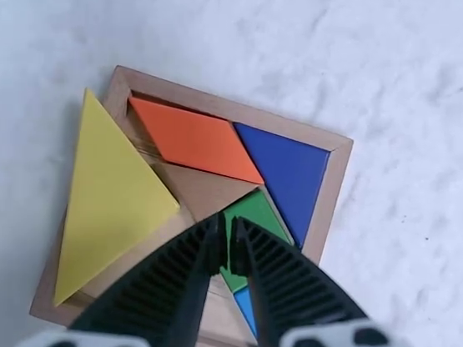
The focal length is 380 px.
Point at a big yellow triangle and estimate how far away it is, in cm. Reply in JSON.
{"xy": [111, 196], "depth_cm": 17.5}
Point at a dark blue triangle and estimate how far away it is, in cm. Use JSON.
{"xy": [294, 176], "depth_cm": 18.5}
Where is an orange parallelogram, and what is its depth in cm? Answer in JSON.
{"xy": [197, 142], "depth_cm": 18.3}
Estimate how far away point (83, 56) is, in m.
0.192
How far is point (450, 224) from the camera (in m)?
0.193
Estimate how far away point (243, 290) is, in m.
0.183
